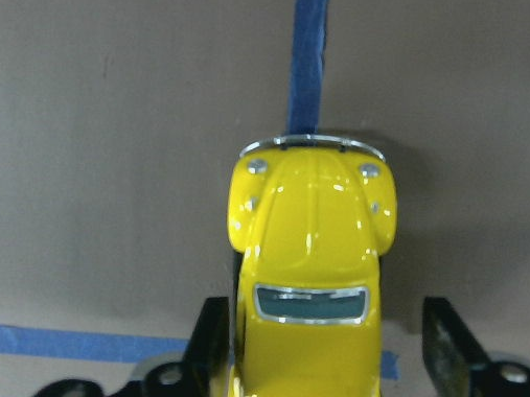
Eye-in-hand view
<question>How much should the hand move in the plane at right angles to the fingers to point right at the yellow beetle car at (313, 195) in millimeters? No need to be exact.</question>
<answer>5 mm to the left and 48 mm up should do it.</answer>
<question>The yellow beetle car — depth in millimeters? No need to be exact.</question>
<answer>The camera is 129 mm from the yellow beetle car.</answer>
